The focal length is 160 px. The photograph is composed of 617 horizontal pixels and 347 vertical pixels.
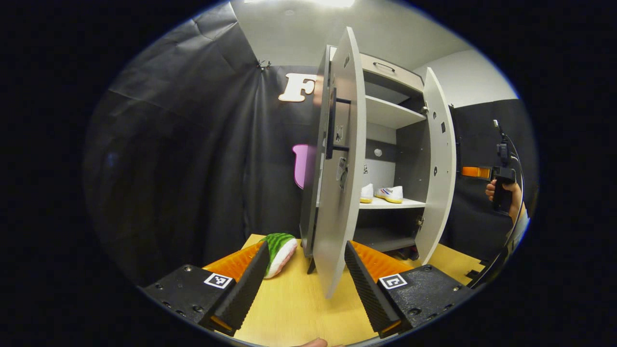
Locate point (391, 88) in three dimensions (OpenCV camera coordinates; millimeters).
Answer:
(411, -490, 562)

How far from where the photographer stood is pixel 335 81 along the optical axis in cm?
35.3

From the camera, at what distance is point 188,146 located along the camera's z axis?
1.352ft

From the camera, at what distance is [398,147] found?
29.42 inches

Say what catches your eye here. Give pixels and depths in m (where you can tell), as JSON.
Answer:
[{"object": "wooden table", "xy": [288, 308]}, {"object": "grey shoe cabinet", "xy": [385, 113], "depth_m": 0.587}, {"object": "green watermelon-patterned plush", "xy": [279, 250], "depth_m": 0.461}]

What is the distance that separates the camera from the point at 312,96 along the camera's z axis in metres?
0.878

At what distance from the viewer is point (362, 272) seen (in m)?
0.081

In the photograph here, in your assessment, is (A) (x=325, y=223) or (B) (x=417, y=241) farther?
(B) (x=417, y=241)

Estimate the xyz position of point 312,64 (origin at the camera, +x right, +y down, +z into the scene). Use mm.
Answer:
(31, -991, 912)

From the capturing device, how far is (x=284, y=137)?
0.886 metres

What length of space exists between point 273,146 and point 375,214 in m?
0.722

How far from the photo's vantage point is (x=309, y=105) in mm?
877

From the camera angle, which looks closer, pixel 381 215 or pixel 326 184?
pixel 326 184

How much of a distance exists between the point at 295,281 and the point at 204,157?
2.081 feet

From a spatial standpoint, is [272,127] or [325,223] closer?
[325,223]

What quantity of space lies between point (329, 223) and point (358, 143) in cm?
18.4

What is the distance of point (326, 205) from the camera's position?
0.340 meters

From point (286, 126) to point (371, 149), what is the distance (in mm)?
515
